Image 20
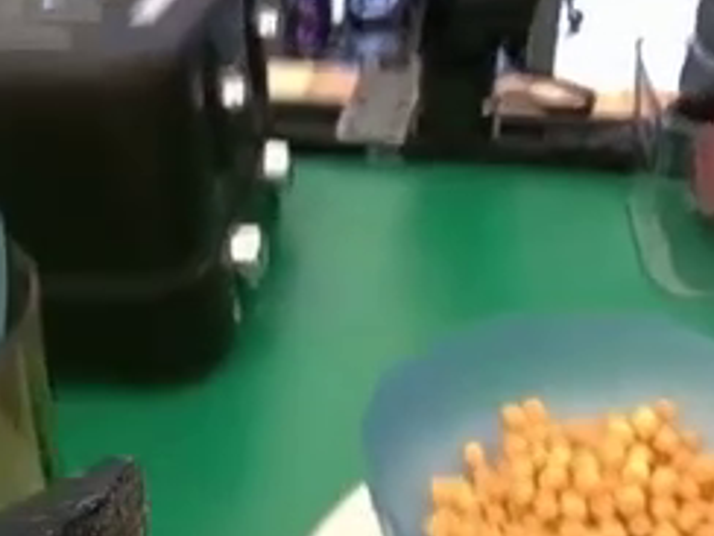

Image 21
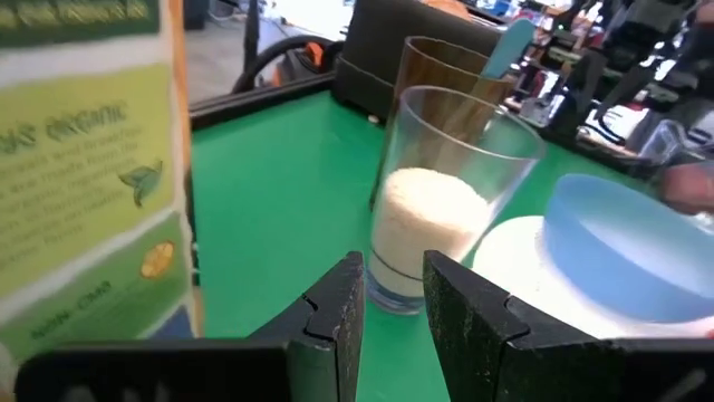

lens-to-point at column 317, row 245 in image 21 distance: 0.307 m.
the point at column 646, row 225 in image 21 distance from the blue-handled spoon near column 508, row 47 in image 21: 0.294 m.
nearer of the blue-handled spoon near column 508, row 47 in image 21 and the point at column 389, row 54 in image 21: The blue-handled spoon near column 508, row 47 in image 21.
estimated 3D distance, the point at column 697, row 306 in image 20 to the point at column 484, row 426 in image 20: 0.201 m.
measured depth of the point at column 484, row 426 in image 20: 0.412 m.
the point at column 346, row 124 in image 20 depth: 0.721 m.
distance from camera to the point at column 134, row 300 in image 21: 0.110 m.
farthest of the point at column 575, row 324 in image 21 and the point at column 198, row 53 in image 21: The point at column 198, row 53 in image 21.
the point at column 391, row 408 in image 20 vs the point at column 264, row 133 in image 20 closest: The point at column 391, row 408 in image 20.
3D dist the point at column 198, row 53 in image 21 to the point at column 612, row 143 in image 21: 2.918 m.
